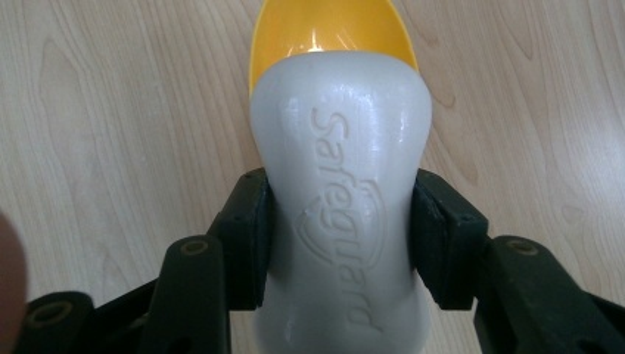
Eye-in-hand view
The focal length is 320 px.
distance camera the spot at [164, 235]
Give it in mm. Leave out the unit. Answer: 182
From where the camera is, is the spot at [299, 326] the more distant one compared to the spot at [59, 152]? True or false? Answer: false
What's the distance from my viewpoint to the spot at [162, 136] (mm)? Leave out the unit. Answer: 185
dist the spot at [121, 67] to the spot at [299, 326] (mm)? Leave out the unit. Answer: 185
Distance from camera to the spot at [121, 67]: does it exceed 80 mm? True or false? Answer: true
Estimate depth: the spot at [462, 251]. Give it in mm. Leave out the unit. Answer: 67
